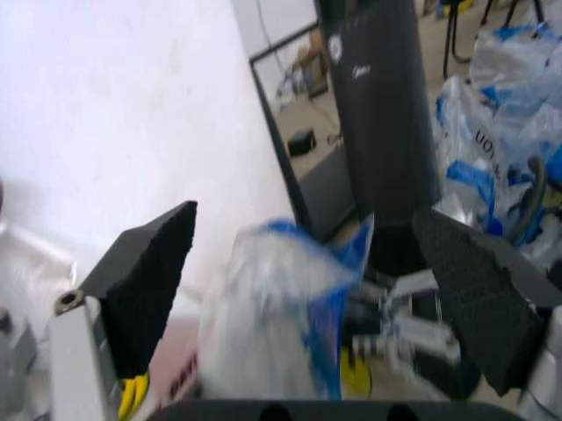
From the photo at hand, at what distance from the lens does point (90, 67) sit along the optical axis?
1.265 ft

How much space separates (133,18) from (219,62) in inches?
6.74

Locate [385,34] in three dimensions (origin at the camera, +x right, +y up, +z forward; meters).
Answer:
(0.228, 0.289, 0.610)

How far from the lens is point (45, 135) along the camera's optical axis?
1.131ft

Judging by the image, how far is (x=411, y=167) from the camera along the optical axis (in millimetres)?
708

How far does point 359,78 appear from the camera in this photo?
2.194 feet

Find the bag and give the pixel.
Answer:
(273, 307)

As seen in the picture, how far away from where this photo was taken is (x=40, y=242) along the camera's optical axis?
0.327 m

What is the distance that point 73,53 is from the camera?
0.371 meters

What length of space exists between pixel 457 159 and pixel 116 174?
809mm

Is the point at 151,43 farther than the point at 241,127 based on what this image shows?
No

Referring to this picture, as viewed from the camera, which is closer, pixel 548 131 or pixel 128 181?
pixel 128 181

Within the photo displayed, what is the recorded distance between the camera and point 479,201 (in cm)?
70.3

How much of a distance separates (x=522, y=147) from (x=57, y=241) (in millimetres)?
1013

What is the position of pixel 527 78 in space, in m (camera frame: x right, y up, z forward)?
(0.695, 0.285, 0.794)

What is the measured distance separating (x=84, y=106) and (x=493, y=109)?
104.1cm

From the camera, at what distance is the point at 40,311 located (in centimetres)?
33.2

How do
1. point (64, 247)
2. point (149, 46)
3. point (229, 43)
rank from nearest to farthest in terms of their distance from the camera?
point (64, 247) < point (149, 46) < point (229, 43)
